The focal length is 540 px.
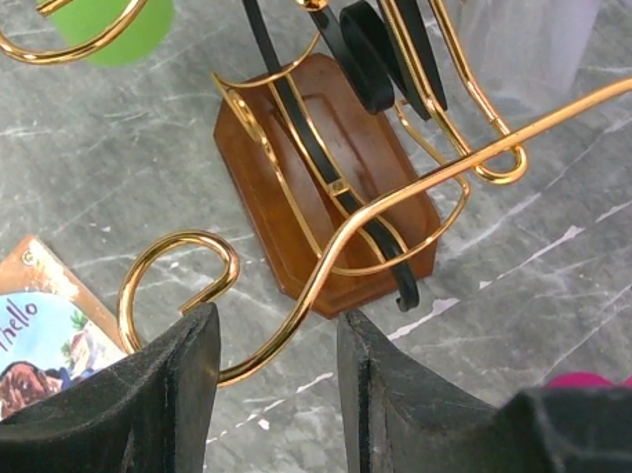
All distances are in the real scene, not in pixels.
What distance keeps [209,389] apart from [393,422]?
0.060 m

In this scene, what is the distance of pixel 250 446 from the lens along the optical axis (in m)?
0.398

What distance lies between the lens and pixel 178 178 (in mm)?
458

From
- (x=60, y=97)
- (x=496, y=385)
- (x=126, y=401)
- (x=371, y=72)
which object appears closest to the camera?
(x=126, y=401)

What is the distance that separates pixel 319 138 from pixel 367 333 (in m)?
0.330

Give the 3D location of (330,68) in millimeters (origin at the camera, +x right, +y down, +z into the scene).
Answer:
(12, -144, 469)

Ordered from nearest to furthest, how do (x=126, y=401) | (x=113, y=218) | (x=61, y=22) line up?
(x=126, y=401) → (x=61, y=22) → (x=113, y=218)

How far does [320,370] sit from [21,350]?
23.6 cm

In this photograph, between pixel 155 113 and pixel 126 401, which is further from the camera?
pixel 155 113

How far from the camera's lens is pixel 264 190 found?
0.437m

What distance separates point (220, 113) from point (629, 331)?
0.370 m

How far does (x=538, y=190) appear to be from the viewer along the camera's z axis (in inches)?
17.57

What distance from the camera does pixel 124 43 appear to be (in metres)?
0.353

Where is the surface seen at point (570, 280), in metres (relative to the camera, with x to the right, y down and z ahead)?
(0.198, 0.034, 0.425)

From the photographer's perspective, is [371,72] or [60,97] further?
[60,97]

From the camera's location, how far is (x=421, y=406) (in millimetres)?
78

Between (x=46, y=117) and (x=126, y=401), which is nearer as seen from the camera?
(x=126, y=401)

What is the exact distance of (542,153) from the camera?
0.455 metres

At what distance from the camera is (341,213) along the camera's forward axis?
0.406 meters

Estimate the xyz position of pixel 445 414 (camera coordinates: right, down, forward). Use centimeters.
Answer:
(1.8, 2.4, 7.4)

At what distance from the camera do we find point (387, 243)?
0.348m

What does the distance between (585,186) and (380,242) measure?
8.12 inches

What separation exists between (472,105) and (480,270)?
14.3cm
